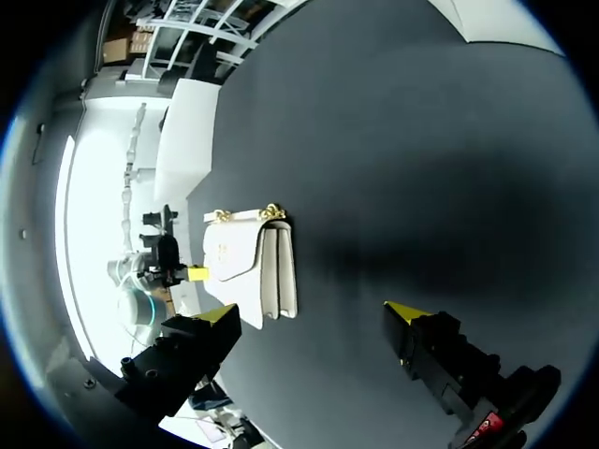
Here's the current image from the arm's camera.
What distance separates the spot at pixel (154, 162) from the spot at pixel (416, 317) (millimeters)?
2939 mm
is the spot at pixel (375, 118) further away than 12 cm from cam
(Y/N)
Y
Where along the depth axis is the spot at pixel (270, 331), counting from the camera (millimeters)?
303 mm
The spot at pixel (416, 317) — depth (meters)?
0.077 m
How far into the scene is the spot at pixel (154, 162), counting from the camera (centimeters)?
190.1 cm
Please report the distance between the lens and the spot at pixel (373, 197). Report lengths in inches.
6.8 in
